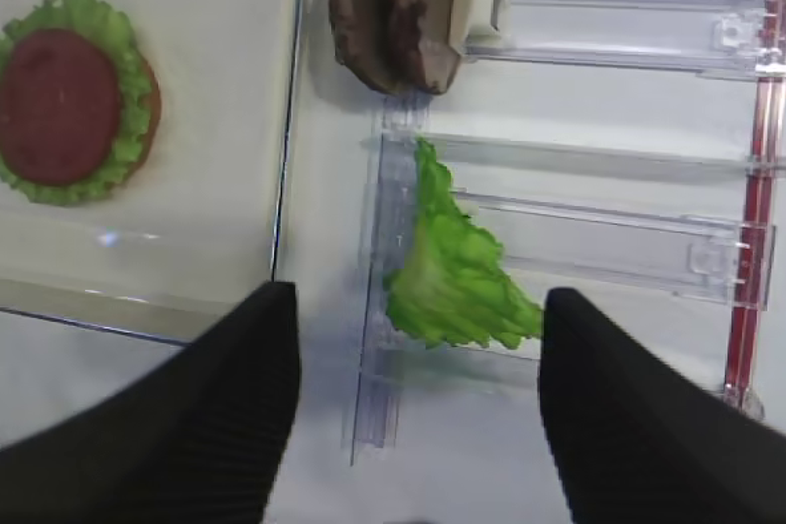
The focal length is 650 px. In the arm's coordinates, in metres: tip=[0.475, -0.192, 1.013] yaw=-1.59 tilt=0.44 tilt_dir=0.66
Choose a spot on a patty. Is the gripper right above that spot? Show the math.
Patty: pixel (60, 95)
Where the gripper would land: (542, 221)
Offset right in the picture ≈ -0.247 m
Offset up in the picture ≈ 0.061 m
Picture right, in the arm's axes = (cos(yaw), sin(yaw)) = (cos(-1.59), sin(-1.59)) = (-0.019, -1.000)
Picture up, in the arm's axes = (-sin(yaw), cos(yaw)) = (1.000, -0.019)
Move = offset right × picture right + offset up × picture up = -0.247 × (-0.019, -1.000) + 0.061 × (1.000, -0.019) = (0.066, 0.246) m
Target = tip + move = (0.475, -0.192) + (0.066, 0.246) = (0.541, 0.054) m
Length of the move = √(0.066² + 0.246²) = 0.255 m
Lined up (within 0.02 m)? 0.255 ≥ 0.02, so no
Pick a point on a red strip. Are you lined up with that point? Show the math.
Red strip: pixel (754, 254)
Where the gripper would land: (542, 221)
Offset right in the picture ≈ 0.093 m
Offset up in the picture ≈ -0.012 m
Picture right, in the arm's axes = (cos(yaw), sin(yaw)) = (cos(-1.59), sin(-1.59)) = (-0.019, -1.000)
Picture up, in the arm's axes = (-sin(yaw), cos(yaw)) = (1.000, -0.019)
Move = offset right × picture right + offset up × picture up = 0.093 × (-0.019, -1.000) + (-0.012) × (1.000, -0.019) = (-0.014, -0.093) m
Target = tip + move = (0.475, -0.192) + (-0.014, -0.093) = (0.461, -0.285) m
Length of the move = √((-0.014)² + (-0.093)²) = 0.094 m
Lined up (within 0.02 m)? 0.094 ≥ 0.02, so no
